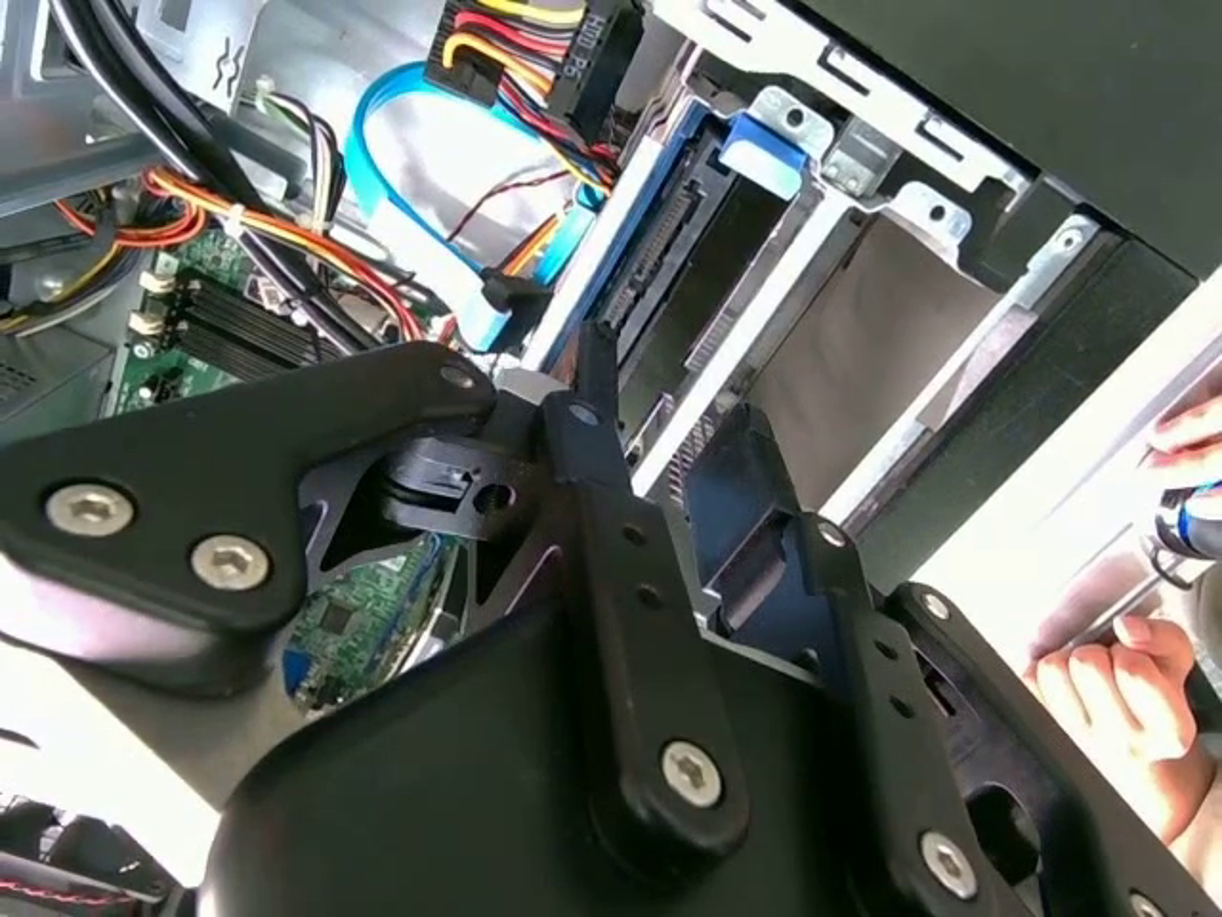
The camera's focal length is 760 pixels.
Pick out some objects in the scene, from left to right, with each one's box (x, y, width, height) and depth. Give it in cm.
black cable bundle: [0, 199, 174, 139], 30.6 cm
black cable bundle: [52, 0, 326, 353], 17.7 cm
orange wire: [55, 201, 151, 47], 27.5 cm
orange wire: [149, 168, 275, 172], 21.6 cm
black cable bundle: [269, 92, 79, 130], 25.1 cm
black power connector: [426, 0, 78, 107], 15.5 cm
orange wire: [443, 32, 111, 64], 14.0 cm
orange wire: [504, 216, 55, 59], 24.5 cm
black power connector: [546, 0, 97, 143], 12.3 cm

